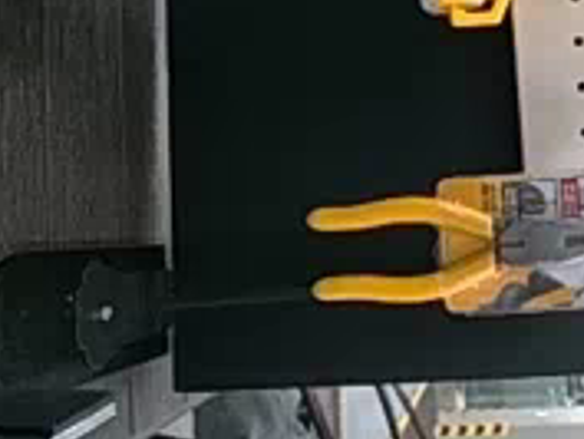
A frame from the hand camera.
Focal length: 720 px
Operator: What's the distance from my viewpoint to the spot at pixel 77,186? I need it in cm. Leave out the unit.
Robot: 46.6
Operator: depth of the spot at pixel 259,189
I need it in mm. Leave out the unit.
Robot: 532
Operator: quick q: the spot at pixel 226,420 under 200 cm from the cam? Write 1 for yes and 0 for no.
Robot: 1
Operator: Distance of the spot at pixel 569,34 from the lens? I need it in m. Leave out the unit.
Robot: 0.424
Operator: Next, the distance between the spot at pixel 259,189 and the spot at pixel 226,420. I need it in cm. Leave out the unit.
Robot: 84.1
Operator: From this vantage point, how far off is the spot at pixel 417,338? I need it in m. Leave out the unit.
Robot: 0.499
